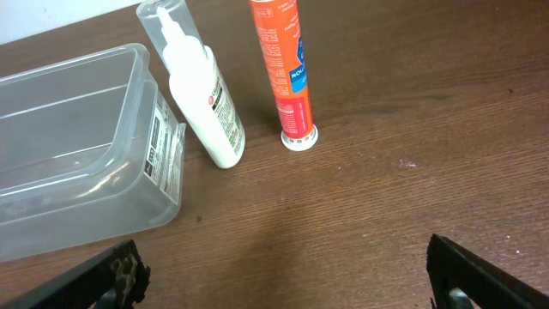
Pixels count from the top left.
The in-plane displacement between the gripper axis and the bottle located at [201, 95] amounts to 5.2 centimeters to the left and 2.6 centimeters up.
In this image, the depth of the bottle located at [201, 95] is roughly 19.9 centimeters.
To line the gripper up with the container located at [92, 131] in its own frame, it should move 19.8 centimeters to the left and 3.3 centimeters down.
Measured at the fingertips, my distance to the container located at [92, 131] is 29.1 centimeters.
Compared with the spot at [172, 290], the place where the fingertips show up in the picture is higher.
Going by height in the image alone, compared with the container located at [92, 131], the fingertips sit lower.
